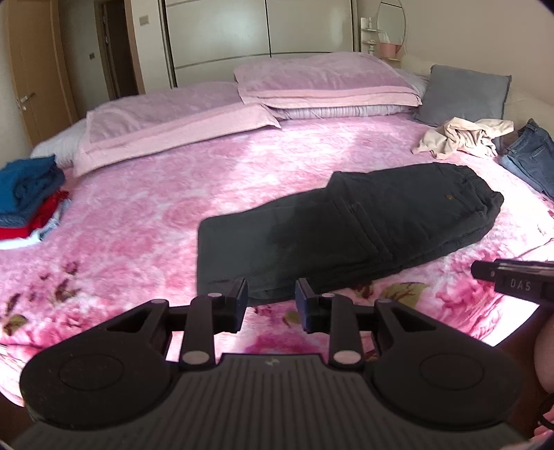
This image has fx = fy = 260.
dark trousers (x, y):
(346,235)
nearer to lens (the spot at (140,254) / the spot at (387,115)):
The spot at (140,254).
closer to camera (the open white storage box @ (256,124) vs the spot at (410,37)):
Open white storage box not found.
lens-to-spot at (347,132) distance:
84.3 centimetres.
